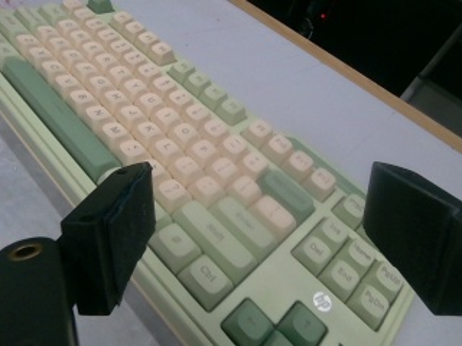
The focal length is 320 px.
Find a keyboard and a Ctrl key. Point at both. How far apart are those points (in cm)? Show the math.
Keyboard: at (263, 271), depth ≈ 16.5 cm
Ctrl key: at (202, 277), depth ≈ 14.9 cm
Gap in the image plane ≈ 3.0 cm
Depth gap = 16.5 - 14.9 = 1.6 cm
Distance = sqrt(gap in the image plane^2 + depth gap^2) = sqrt(3.0^2 + 1.6^2) = 3.4 cm
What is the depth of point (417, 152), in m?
0.347
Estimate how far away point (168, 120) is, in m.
0.214
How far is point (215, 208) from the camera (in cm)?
17.9
